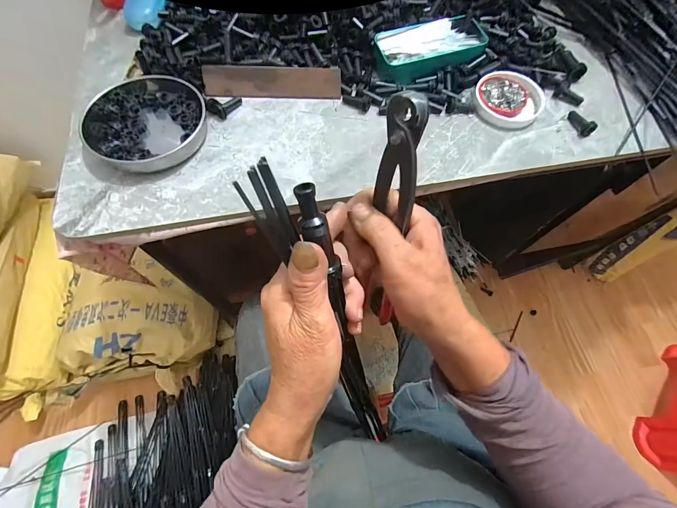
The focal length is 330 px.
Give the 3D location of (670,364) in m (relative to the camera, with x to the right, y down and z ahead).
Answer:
(1.102, 0.366, 1.070)

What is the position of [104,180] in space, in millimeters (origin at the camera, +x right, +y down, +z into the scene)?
(-278, -88, 393)

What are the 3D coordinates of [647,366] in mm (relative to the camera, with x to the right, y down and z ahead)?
(1065, 386, 1111)

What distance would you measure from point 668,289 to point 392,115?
154.9 centimetres

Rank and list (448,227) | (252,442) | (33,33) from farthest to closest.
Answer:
(33,33), (448,227), (252,442)

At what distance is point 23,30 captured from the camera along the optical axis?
133.6cm

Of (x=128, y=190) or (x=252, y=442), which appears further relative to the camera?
(x=128, y=190)

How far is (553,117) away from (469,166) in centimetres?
16.0

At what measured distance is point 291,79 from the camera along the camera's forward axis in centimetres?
44.5

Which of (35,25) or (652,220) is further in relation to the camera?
(35,25)

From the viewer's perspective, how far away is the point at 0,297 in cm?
86.6

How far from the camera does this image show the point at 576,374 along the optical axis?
41.96 inches

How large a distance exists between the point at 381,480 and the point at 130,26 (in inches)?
27.13

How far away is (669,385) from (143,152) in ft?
4.935

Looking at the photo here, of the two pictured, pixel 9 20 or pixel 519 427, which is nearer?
pixel 519 427

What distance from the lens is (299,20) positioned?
18.71 inches

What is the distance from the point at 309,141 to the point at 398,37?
0.671ft

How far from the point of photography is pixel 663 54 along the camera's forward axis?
0.463 m

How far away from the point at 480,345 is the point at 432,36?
439 mm

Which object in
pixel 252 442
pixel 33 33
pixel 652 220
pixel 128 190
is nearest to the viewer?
pixel 252 442

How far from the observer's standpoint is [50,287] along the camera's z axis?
1.015 m

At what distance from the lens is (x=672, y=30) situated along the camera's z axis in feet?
1.523

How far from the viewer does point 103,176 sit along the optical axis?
39.4 cm
